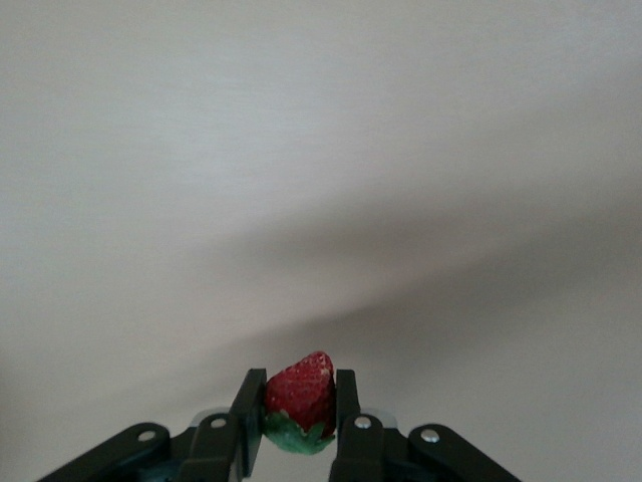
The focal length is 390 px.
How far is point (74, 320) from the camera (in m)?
0.237
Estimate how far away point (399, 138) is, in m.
0.223
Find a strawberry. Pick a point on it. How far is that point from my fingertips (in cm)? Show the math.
Where the fingertips would meet: pixel (299, 392), depth ≈ 16.4 cm
Strawberry: pixel (299, 402), depth ≈ 14.1 cm
Forward = object depth − fingertip depth = 14.1 − 16.4 = -2.3 cm
Right of the fingertips ≈ 0.1 cm
Down from the fingertips ≈ -0.5 cm
Distance = √(forward² + right² + down²) = √((-2.3)² + 0.1² + (-0.5)²) = 2.4 cm
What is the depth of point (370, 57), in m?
0.215
